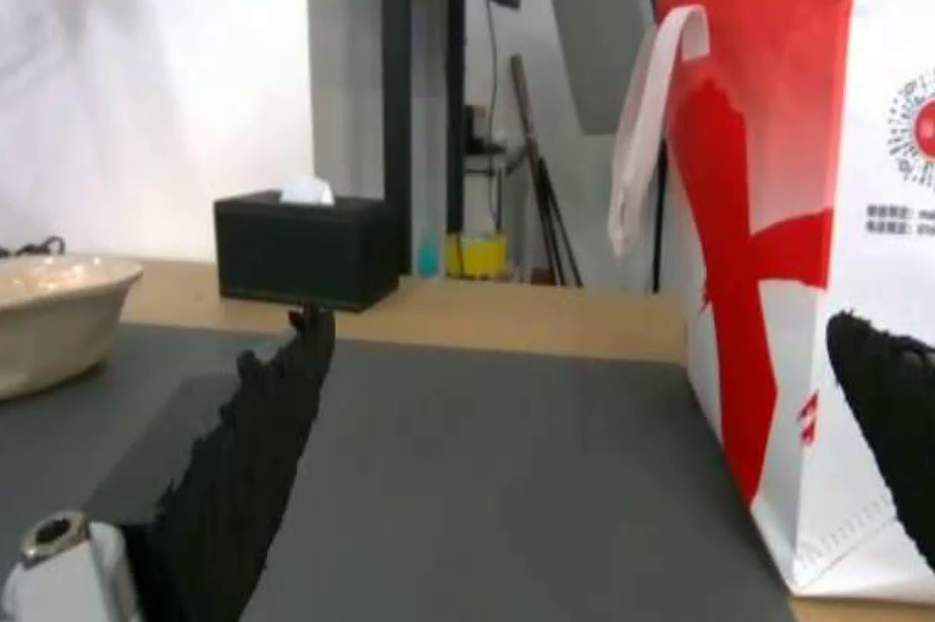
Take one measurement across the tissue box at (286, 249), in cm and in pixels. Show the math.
Physical size ≈ 22.4 cm
Edge pixels: (216, 244), (397, 257)
Apparent size = √((397 - 216)² + (257 - 244)²) = 181 px
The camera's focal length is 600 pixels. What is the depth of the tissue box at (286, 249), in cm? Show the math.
Distance = focal length × physical size / apparent size = 600 × 22.4 / 181 = 74.3 cm
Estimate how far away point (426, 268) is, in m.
1.179
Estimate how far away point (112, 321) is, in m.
0.533
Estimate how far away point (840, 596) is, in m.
0.336
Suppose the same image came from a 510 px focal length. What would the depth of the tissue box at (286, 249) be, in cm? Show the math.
Distance = focal length × physical size / apparent size = 510 × 22.4 / 181 = 63.1 cm
